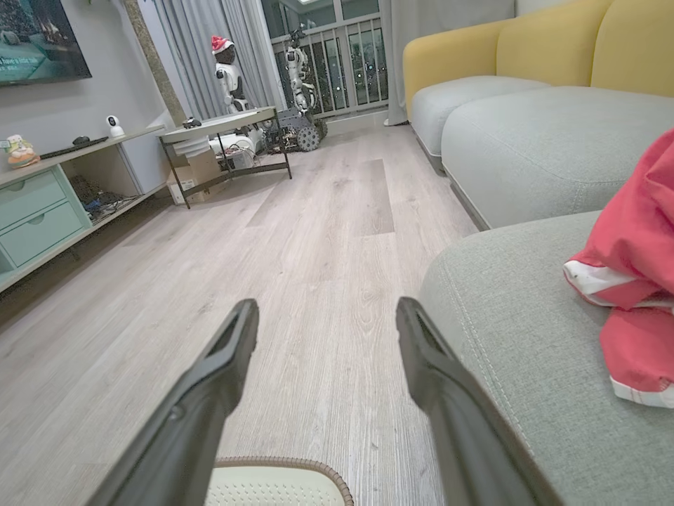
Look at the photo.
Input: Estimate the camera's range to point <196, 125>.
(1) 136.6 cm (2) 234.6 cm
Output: 2
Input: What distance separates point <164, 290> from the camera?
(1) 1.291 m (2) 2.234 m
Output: 1
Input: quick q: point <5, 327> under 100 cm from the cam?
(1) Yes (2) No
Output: 2
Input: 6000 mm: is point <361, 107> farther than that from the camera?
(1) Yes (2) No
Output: 2
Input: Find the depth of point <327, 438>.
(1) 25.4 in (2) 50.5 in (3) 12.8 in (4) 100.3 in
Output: 1
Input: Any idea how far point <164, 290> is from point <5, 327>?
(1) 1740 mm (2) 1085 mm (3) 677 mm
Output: 3
